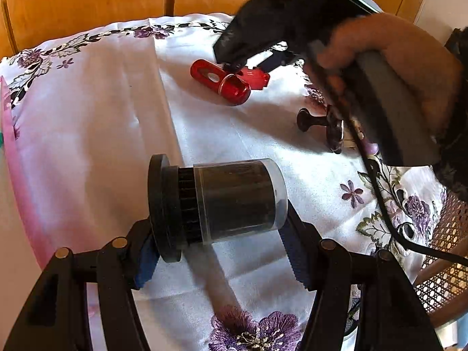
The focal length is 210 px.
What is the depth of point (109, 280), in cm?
5.0
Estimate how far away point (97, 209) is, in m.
0.12
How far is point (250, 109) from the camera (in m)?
0.21
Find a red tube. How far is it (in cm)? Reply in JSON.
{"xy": [225, 84], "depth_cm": 19.9}
